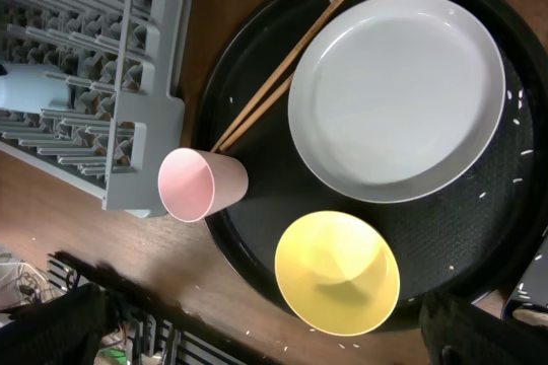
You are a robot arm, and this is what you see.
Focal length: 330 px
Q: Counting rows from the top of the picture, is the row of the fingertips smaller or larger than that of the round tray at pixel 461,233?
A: Larger.
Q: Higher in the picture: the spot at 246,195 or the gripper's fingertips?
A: The spot at 246,195.
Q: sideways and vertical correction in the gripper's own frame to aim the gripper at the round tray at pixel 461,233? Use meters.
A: Right: 0.180 m, then down: 0.095 m.
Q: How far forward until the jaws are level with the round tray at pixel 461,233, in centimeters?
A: About 17.9 cm.
